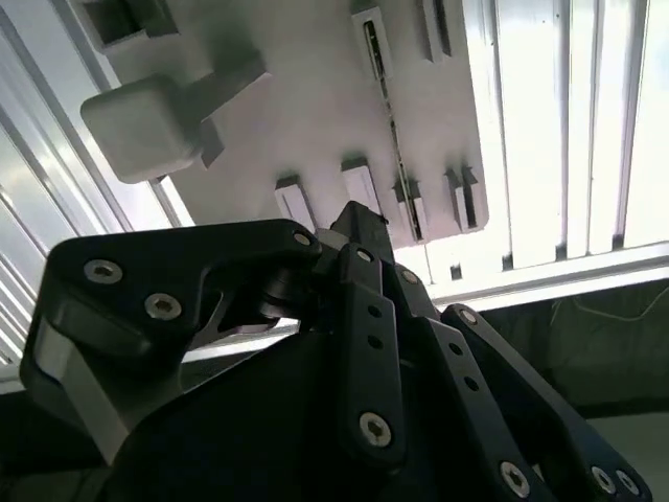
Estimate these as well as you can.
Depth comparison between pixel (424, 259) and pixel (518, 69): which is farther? Pixel (424, 259).
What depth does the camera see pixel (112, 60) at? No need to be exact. 25 centimeters.
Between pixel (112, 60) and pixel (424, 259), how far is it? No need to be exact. 25 centimeters.
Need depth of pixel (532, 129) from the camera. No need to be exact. 27 centimeters.
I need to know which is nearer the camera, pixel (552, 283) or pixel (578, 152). Pixel (578, 152).
